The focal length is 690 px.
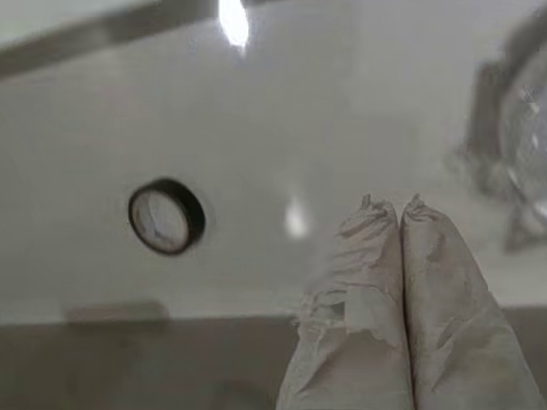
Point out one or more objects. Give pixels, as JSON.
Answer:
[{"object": "small black ring", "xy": [165, 214]}]

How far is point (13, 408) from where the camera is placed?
589 mm

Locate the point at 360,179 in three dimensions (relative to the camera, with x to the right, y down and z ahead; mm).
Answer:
(63, -18, 492)

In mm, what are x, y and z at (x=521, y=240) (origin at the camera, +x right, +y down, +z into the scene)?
(167, 24, 449)

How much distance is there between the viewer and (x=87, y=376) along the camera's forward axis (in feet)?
1.955

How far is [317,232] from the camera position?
521 mm

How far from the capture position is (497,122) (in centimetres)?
42.8

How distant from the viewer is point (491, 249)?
1.515ft

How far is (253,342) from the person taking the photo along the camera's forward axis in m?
0.556

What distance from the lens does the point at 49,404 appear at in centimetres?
57.3

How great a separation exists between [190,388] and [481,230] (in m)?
0.250

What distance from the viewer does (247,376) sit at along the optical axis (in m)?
0.513
